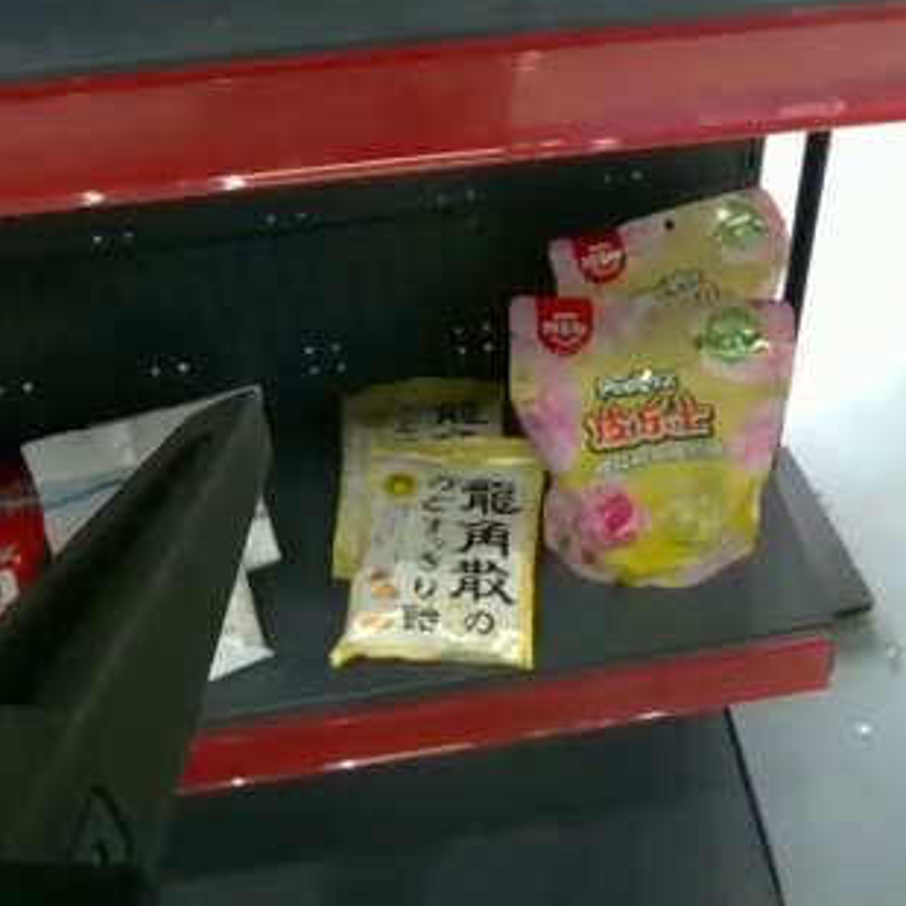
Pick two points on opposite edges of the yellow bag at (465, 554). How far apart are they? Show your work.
Actual span ~ 11.8 cm
Endpoints: (365, 548), (534, 559)
Span in the image = sqrt((534 - 365)**2 + (559 - 548)**2) = 169 px
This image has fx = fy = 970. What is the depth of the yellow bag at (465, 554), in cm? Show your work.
Distance = focal length * actual span / span in the image = 970 * 11.8 / 169 = 67.7 cm
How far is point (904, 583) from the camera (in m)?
1.302
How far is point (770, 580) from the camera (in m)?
0.678
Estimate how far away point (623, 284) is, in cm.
62.1
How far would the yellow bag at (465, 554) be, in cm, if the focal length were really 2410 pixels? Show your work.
Distance = focal length * actual span / span in the image = 2410 * 11.8 / 169 = 168.3 cm
